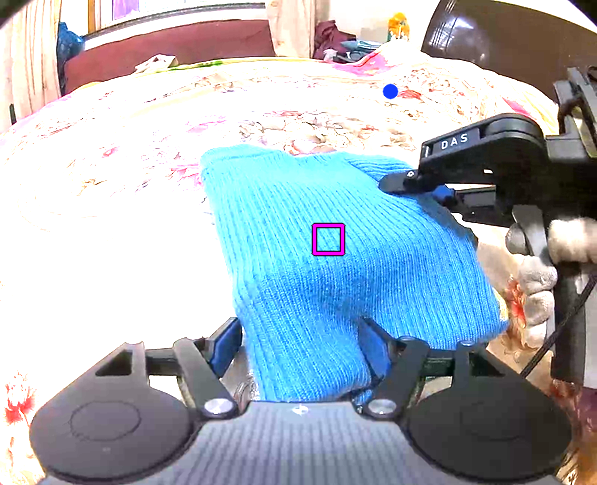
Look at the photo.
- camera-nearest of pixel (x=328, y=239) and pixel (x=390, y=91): pixel (x=328, y=239)
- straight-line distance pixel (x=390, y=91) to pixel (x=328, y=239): 70.0 cm
